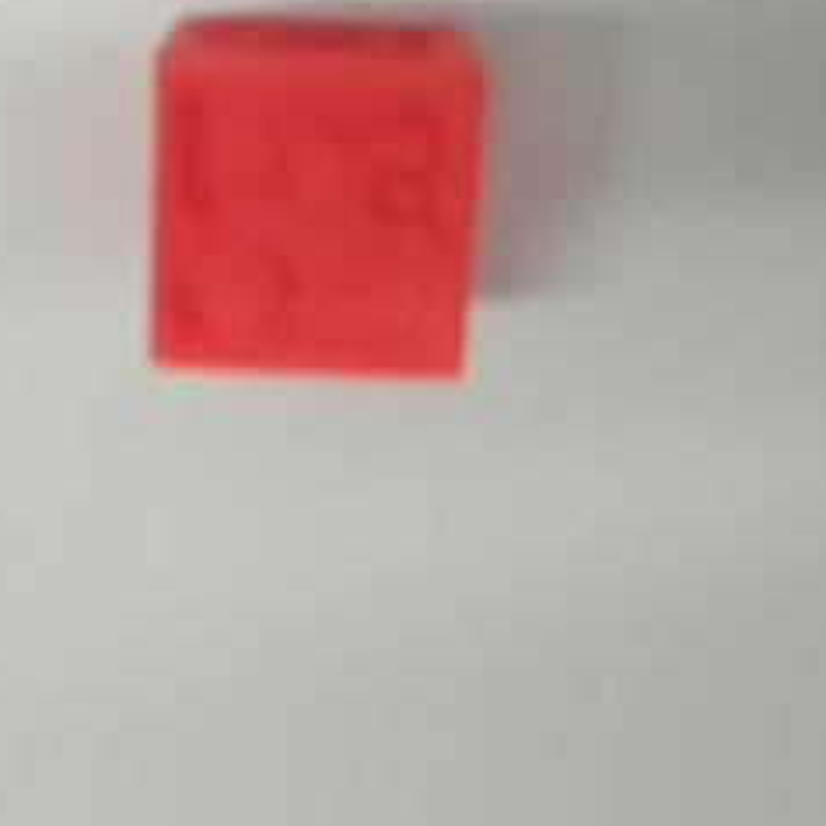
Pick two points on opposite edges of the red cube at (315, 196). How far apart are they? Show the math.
Real size ≈ 5.2 cm
Opposite edges: (154, 191), (473, 202)
Apparent size = √((473 - 154)² + (202 - 191)²) = 319 px
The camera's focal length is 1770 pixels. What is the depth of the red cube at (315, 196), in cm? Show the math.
Depth = focal length × real size / apparent size = 1770 × 5.2 / 319 = 28.9 cm
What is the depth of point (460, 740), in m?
0.38
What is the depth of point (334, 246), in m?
0.29
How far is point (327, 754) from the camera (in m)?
0.38
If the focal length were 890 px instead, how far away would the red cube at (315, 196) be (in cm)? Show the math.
Depth = focal length × real size / apparent size = 890 × 5.2 / 319 = 14.5 cm
